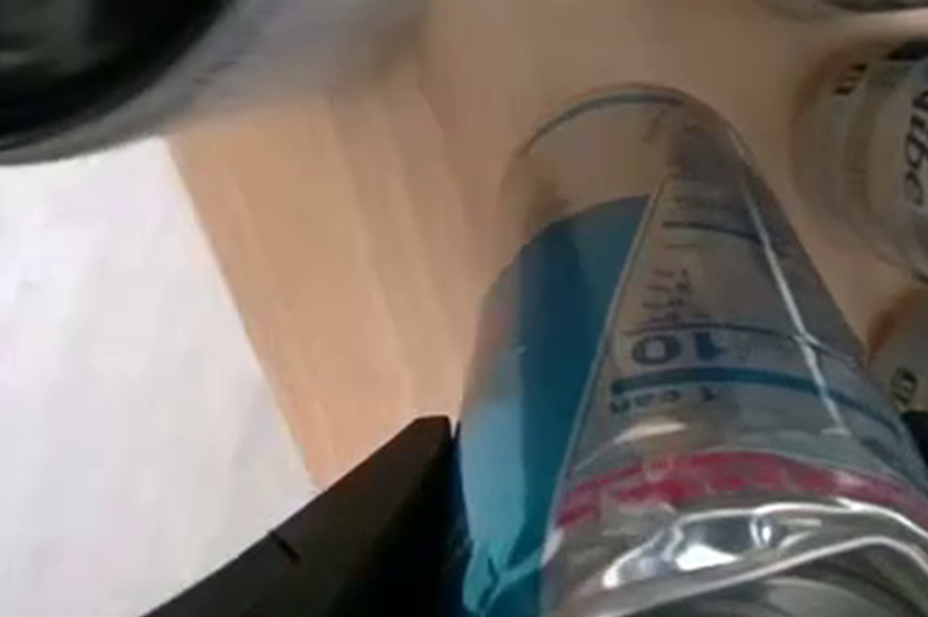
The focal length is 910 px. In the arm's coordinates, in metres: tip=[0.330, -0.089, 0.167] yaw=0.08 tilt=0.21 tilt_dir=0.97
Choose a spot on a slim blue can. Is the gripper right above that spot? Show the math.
Slim blue can: at (696, 410)
Where the gripper would land: (680, 473)
Gap right in the picture ≈ -0.006 m
Gap up in the picture ≈ 0.017 m
Picture right, in the arm's axes = (cos(yaw), sin(yaw)) = (cos(0.08), sin(0.08)) = (0.997, 0.080)
Picture up, in the arm's axes = (-sin(yaw), cos(yaw)) = (-0.080, 0.997)
Move = gap right * picture right + gap up * picture up = -0.006 * (0.997, 0.080) + 0.017 * (-0.080, 0.997) = (-0.007, 0.016) m
Target = tip + move = (0.330, -0.089) + (-0.007, 0.016) = (0.323, -0.073) m
Length of the move = sqrt((-0.007)^2 + 0.016^2) = 0.017 m
Lined up (within 0.02 m)? 0.017 < 0.02, so yes
